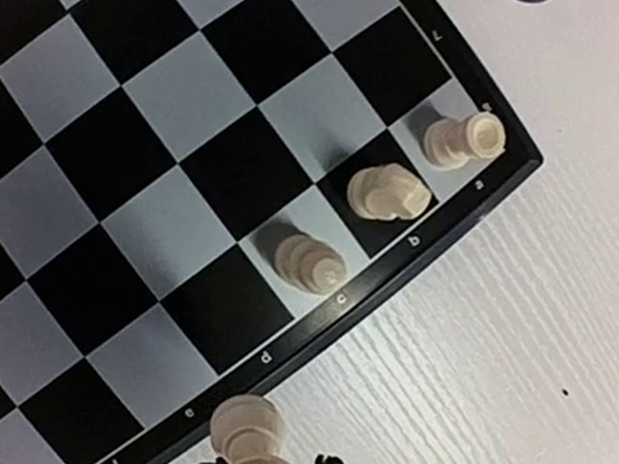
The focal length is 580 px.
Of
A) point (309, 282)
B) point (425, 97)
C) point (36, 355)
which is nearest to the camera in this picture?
point (309, 282)

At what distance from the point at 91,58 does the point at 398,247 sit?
0.120 meters

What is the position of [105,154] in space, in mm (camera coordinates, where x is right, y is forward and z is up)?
(-65, 173, 24)

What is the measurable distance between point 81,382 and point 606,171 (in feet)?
0.732

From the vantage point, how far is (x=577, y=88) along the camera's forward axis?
0.730 feet

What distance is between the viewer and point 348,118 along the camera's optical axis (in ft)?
0.617

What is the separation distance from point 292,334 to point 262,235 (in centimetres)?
3.5

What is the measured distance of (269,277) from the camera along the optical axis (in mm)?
186

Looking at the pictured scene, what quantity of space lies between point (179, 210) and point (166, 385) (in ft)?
0.191

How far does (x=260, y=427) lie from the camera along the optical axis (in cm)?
12.1

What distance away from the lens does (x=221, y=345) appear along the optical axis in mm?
184

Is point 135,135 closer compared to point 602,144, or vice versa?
point 135,135

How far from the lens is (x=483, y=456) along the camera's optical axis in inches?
8.72

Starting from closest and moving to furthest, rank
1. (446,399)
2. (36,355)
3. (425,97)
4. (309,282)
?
(309,282) < (36,355) < (425,97) < (446,399)

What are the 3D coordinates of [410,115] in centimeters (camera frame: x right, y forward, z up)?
(3.5, 19.2, 4.0)

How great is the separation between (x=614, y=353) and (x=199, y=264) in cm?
18.6

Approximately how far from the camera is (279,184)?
18.5cm

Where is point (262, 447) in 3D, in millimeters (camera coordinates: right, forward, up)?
(-9, 114, -45)

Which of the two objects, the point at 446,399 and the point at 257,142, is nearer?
the point at 257,142

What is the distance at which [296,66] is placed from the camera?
0.604ft

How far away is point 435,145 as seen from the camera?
0.187m

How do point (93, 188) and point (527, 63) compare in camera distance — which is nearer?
point (93, 188)
